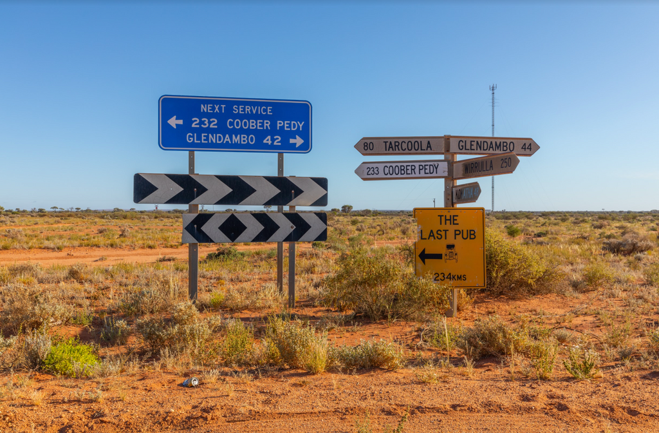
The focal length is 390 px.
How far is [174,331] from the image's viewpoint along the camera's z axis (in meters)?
4.70

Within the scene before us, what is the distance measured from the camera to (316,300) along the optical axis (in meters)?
7.59

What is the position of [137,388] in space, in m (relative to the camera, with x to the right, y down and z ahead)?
(-1.76, 1.57, 3.55)

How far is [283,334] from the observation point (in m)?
4.44

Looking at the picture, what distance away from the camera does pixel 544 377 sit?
149 inches

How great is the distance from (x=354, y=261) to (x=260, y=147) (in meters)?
2.53

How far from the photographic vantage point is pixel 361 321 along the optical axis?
20.9ft

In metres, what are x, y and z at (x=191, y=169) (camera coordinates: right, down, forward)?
(-2.29, -0.78, 6.45)

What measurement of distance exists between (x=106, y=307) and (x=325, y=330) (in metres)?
4.60

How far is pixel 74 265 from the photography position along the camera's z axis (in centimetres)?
1083

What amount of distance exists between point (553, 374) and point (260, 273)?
27.5 ft

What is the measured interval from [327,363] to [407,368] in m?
0.86

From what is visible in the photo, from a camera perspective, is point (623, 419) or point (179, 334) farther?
point (179, 334)

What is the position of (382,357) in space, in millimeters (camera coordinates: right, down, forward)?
(566, 1505, 4137)

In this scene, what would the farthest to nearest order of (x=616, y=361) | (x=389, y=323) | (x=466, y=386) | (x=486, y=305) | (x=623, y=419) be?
1. (x=486, y=305)
2. (x=389, y=323)
3. (x=616, y=361)
4. (x=466, y=386)
5. (x=623, y=419)

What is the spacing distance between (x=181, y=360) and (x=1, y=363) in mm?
1765

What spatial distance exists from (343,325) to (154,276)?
219 inches

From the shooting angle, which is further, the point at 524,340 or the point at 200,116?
the point at 200,116

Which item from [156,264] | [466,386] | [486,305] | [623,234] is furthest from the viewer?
[623,234]

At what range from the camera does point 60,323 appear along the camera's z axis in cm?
555

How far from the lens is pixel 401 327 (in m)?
5.92

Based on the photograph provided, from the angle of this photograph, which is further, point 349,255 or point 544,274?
point 544,274

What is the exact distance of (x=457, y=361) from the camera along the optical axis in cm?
445
